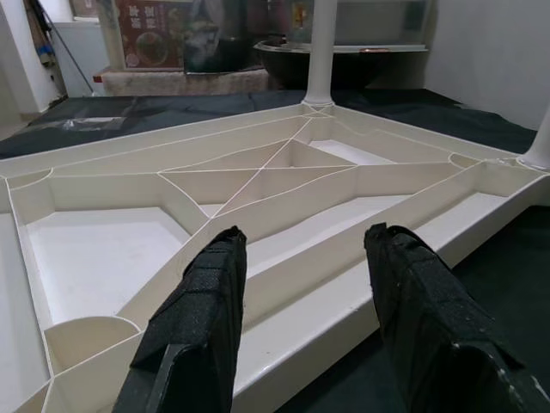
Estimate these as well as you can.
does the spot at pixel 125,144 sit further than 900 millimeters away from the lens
no

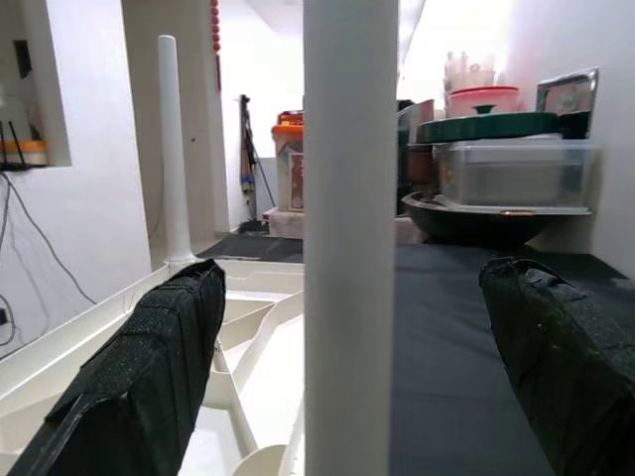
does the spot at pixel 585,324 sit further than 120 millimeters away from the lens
no

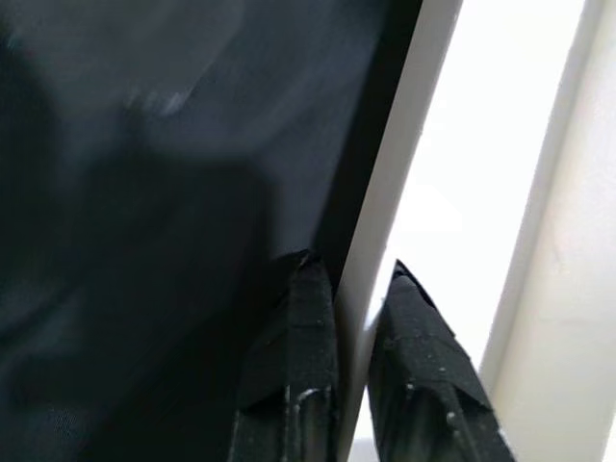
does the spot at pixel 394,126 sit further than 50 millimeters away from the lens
yes

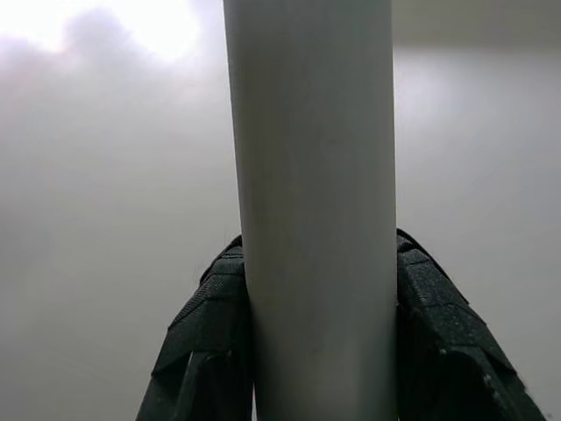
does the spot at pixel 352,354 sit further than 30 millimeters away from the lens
yes

